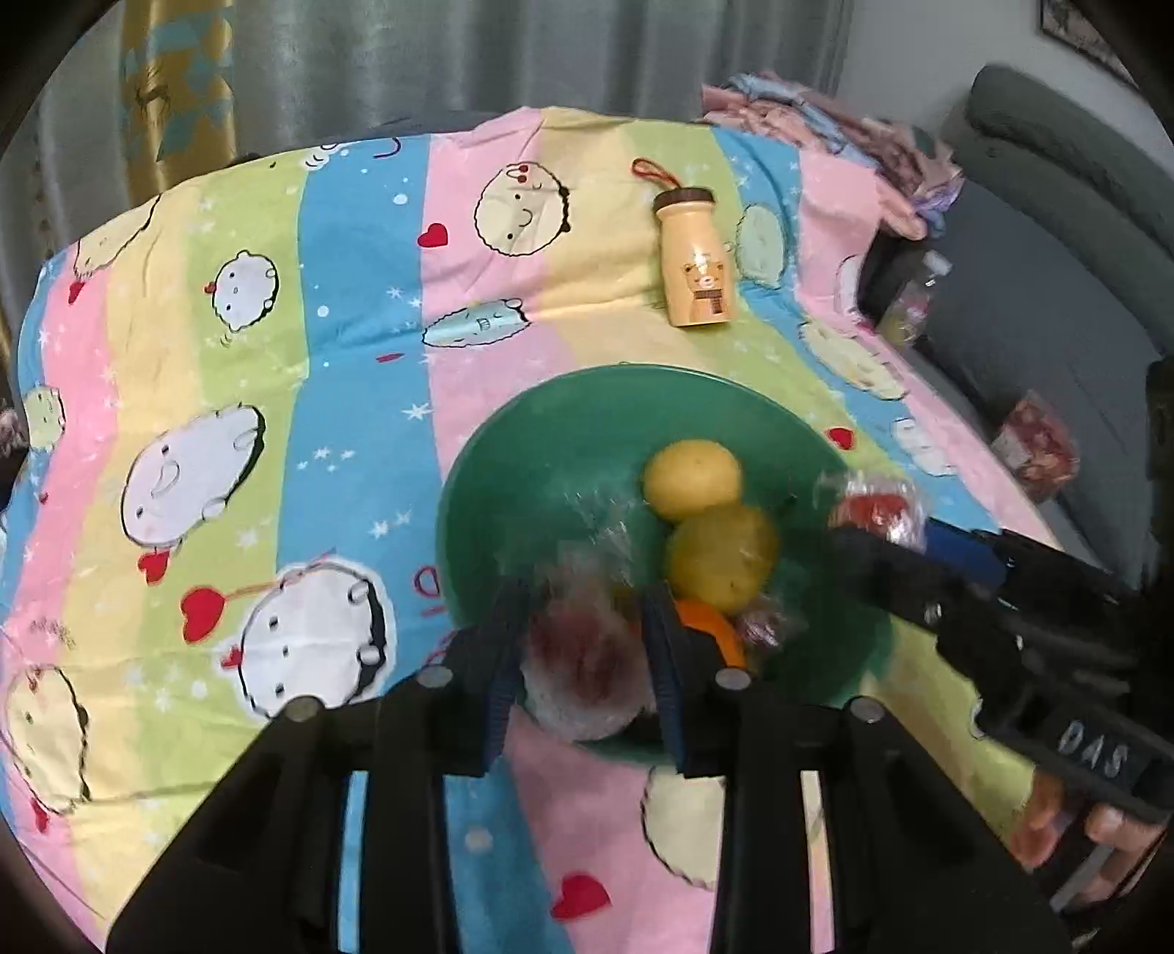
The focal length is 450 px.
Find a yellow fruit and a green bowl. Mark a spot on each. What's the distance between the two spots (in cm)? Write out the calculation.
Yellow fruit: pixel (694, 478), depth ~ 23.7 cm
Green bowl: pixel (470, 500), depth ~ 19.3 cm
Difference in the image plane ~ 10.9 cm
Depth difference = 23.7 - 19.3 = 4.4 cm
Total distance = sqrt(difference in the image plane**2 + depth difference**2) = sqrt(10.9**2 + 4.4**2) = 11.8 cm
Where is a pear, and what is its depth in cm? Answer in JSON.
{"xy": [723, 558], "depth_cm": 19.8}
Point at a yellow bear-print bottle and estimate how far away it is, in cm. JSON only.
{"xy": [694, 254], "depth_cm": 37.6}
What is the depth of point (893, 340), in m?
0.530
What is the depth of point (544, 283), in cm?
40.7
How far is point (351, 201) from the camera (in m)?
0.308
